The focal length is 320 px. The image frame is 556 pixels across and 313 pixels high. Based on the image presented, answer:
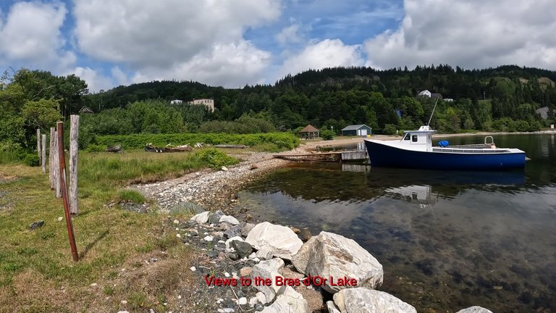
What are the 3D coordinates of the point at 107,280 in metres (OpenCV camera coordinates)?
(-3.28, 2.38, 6.18)

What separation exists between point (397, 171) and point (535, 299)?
23003mm

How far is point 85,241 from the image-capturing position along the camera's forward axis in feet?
26.1

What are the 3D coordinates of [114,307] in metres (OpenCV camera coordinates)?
(-2.71, 2.50, 5.30)

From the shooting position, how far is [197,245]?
8586 millimetres

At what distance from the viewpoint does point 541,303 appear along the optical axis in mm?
7605

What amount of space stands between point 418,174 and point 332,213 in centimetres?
1567

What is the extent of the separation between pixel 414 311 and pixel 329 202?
11826 mm

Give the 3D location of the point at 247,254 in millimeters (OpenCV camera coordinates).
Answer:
(-784, 2560, 8367)

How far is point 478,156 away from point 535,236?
1827cm

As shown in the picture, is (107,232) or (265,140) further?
(265,140)

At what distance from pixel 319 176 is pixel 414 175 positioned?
8093 millimetres

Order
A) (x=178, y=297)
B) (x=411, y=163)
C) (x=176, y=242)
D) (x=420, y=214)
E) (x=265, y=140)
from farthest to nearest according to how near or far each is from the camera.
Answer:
(x=265, y=140) → (x=411, y=163) → (x=420, y=214) → (x=176, y=242) → (x=178, y=297)

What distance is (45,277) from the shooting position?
237 inches

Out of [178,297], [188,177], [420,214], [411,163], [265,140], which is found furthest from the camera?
[265,140]

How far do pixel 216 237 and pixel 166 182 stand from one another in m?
12.9

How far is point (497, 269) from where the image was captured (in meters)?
9.23

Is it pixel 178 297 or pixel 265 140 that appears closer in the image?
pixel 178 297

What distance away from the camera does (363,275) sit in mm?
7066

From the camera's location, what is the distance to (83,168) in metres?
19.6

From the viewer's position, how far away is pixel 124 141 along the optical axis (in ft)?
159

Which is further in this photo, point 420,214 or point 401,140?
point 401,140

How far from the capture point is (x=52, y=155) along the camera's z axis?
1497cm
